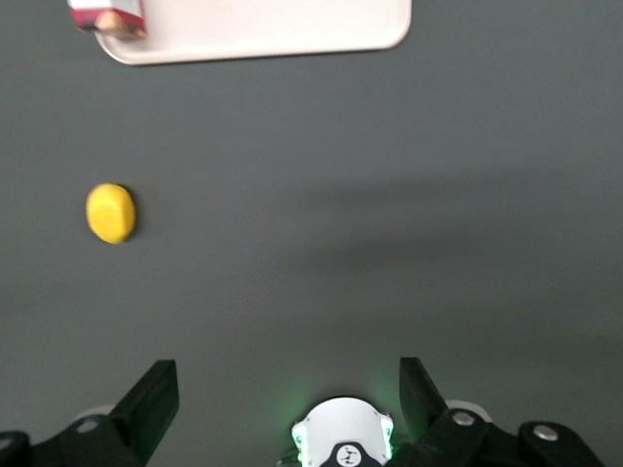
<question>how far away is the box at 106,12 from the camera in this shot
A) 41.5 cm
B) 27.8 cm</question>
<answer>A</answer>
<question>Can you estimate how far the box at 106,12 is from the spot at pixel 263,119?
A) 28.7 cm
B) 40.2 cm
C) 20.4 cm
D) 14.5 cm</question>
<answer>C</answer>
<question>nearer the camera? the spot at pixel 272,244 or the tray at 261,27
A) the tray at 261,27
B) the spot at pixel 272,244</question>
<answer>A</answer>
